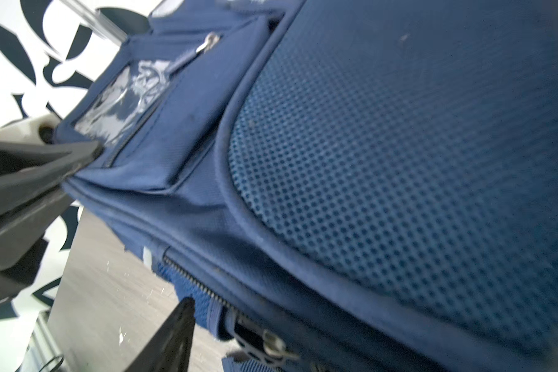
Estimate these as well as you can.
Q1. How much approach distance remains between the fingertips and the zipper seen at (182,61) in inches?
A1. approx. 5.4 inches

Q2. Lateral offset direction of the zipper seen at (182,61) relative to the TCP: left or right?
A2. left

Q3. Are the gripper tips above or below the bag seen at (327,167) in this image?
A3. below

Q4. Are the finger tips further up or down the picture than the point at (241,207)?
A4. down

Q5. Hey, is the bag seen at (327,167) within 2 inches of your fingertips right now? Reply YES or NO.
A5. NO

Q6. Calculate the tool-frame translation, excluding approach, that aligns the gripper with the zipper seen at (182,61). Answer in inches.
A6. left: 2.2 inches, up: 3.8 inches

